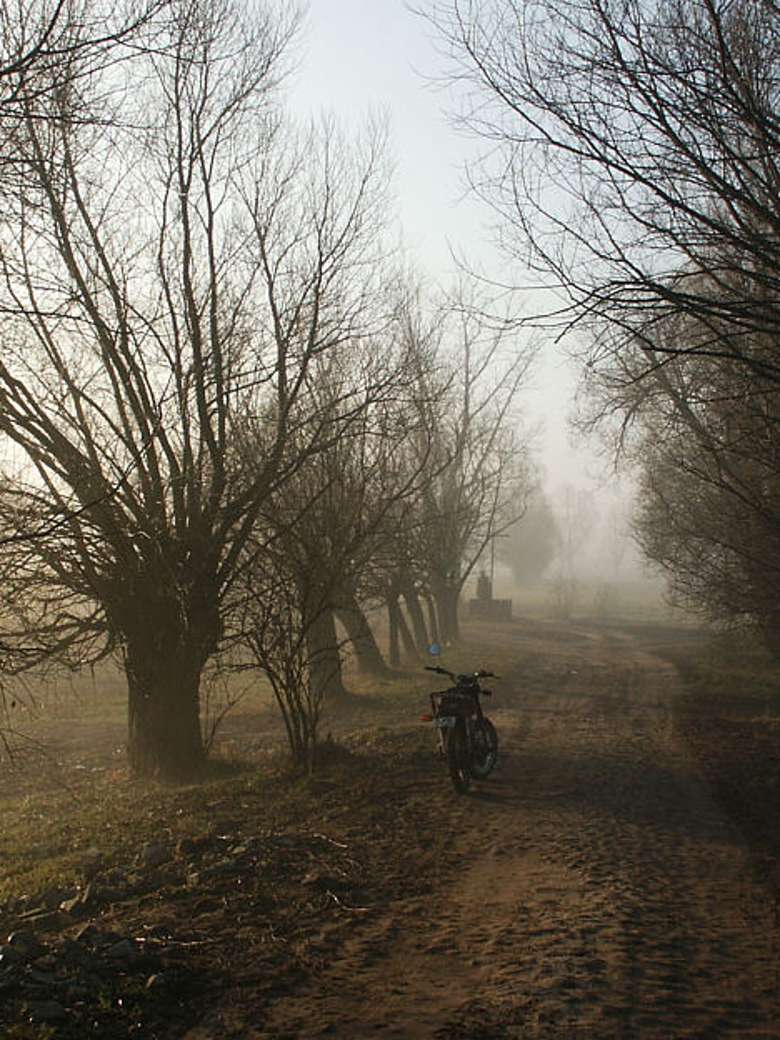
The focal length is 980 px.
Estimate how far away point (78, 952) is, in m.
5.168
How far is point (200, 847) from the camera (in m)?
7.762
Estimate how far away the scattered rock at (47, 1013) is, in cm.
451.6
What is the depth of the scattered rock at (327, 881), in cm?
695.7
